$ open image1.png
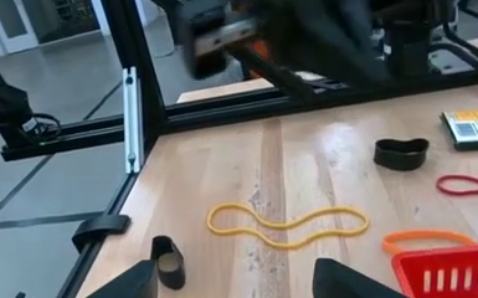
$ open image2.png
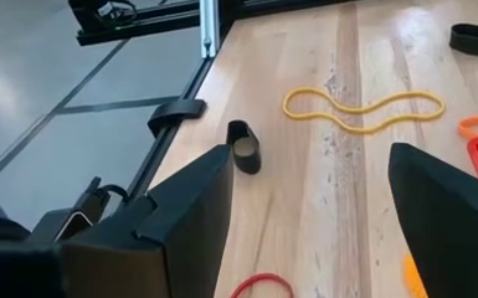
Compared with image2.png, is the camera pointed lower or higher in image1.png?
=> Higher.
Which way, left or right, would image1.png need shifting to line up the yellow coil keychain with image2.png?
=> Right.
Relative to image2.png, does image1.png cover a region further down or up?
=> Up.
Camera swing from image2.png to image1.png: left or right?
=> Right.
